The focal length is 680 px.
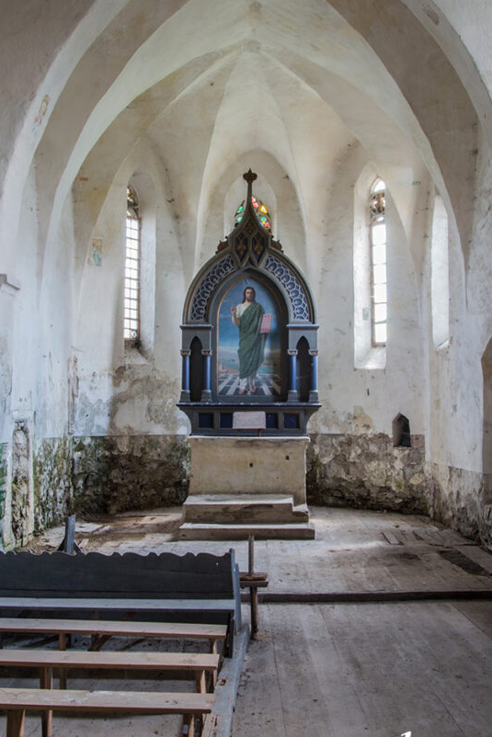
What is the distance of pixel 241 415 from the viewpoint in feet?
31.4

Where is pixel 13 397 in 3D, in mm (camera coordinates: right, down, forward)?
(-2710, 337, 7899)

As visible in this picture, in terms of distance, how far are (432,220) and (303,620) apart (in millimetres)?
6797

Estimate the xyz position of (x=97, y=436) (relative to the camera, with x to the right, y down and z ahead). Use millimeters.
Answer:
(-2416, 1093, 11054)

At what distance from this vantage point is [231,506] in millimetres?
8709

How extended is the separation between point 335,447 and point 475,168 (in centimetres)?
533

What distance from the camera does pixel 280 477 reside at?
9.49 metres

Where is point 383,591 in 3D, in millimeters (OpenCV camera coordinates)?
(1174, 1899, 5940)

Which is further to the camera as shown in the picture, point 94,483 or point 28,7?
point 94,483

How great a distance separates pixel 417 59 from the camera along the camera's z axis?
25.7 feet

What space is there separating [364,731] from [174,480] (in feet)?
27.7

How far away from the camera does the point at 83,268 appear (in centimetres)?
1044

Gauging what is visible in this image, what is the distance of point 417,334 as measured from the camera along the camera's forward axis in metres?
11.0

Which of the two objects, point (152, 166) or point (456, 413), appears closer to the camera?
point (456, 413)

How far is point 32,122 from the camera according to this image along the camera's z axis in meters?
6.30

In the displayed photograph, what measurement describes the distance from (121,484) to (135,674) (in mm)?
7164

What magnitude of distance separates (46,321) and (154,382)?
9.80ft

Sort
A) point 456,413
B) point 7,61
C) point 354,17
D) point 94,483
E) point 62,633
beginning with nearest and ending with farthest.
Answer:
point 62,633 < point 7,61 < point 354,17 < point 456,413 < point 94,483

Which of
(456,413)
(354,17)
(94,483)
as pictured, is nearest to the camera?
(354,17)

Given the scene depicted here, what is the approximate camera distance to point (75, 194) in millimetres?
10256

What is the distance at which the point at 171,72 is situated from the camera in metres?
9.38

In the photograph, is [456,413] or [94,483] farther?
[94,483]

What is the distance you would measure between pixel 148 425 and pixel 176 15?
6.39m
